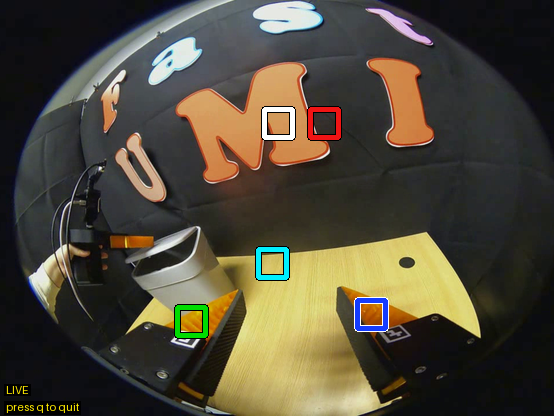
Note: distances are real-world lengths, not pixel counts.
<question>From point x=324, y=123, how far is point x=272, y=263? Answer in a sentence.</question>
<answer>The estimated distance from point x=272, y=263 to point x=324, y=123 is 54 centimeters.</answer>
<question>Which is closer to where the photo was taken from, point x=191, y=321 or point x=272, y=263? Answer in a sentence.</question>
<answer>The nearer to the camera, of point x=191, y=321 and point x=272, y=263, is point x=191, y=321.</answer>
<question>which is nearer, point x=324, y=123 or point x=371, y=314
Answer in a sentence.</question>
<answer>Depth-wise, of point x=324, y=123 and point x=371, y=314, the nearer is point x=371, y=314.</answer>
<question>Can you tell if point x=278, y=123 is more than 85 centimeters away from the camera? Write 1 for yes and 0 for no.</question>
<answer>0</answer>
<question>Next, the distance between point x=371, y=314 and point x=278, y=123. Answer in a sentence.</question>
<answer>In the real scene, point x=371, y=314 and point x=278, y=123 are separated by 45 centimeters, point to point.</answer>
